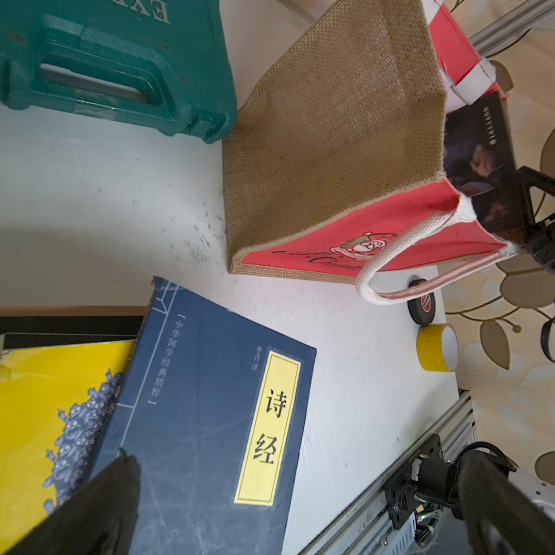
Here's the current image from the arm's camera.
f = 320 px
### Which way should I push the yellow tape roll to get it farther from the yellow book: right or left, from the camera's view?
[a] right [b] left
a

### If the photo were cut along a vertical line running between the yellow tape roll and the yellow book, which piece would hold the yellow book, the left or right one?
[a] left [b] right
a

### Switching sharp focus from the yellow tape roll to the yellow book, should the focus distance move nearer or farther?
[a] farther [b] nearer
b

